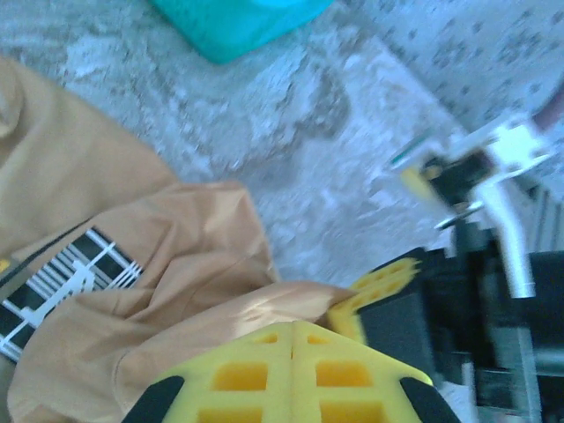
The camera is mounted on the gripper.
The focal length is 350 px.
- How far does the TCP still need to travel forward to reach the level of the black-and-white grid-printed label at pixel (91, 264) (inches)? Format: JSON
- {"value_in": 3.6}
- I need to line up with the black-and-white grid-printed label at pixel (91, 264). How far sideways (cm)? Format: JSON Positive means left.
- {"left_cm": 11.1}
